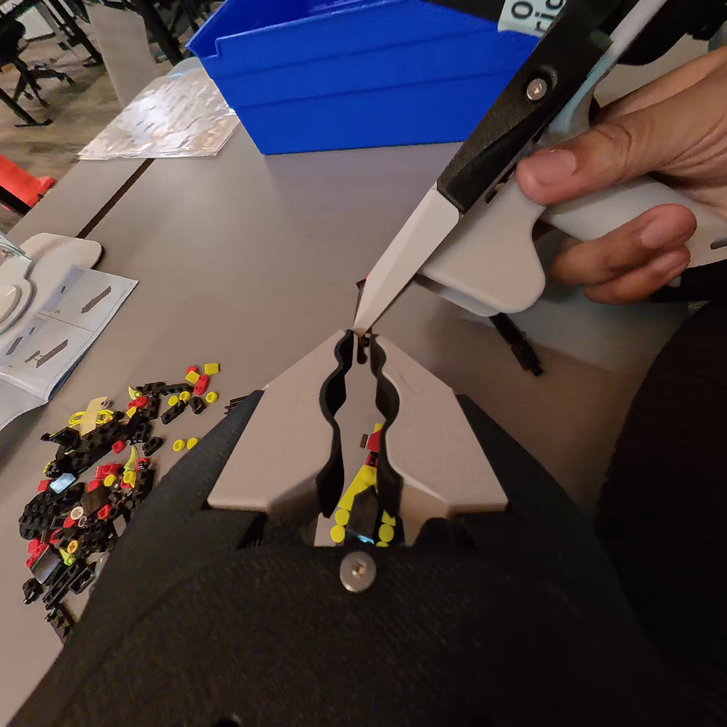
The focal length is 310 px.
### What's the depth to the instruction booklet at (51, 326) (millimeters)?
Around 309 mm.

### Checking: how far is the blue bin at (354, 78) from the instruction booklet at (51, 326) (millimeters)?
About 372 mm.

### Looking at this photo, what's the depth of the blue bin at (354, 78) (millimeters)?
255 mm.

